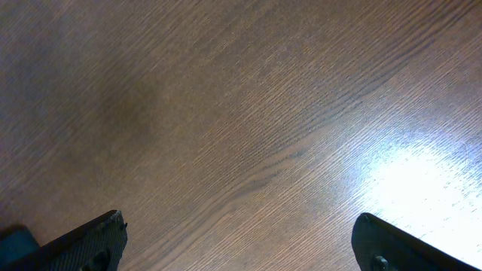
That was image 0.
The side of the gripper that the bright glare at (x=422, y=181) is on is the right.
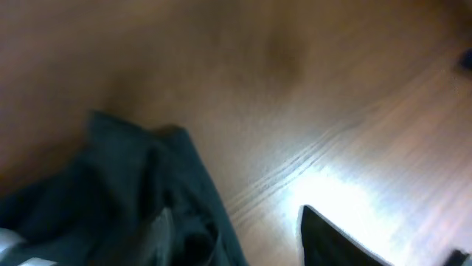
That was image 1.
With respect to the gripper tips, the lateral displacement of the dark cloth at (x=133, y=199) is 11 cm to the left.
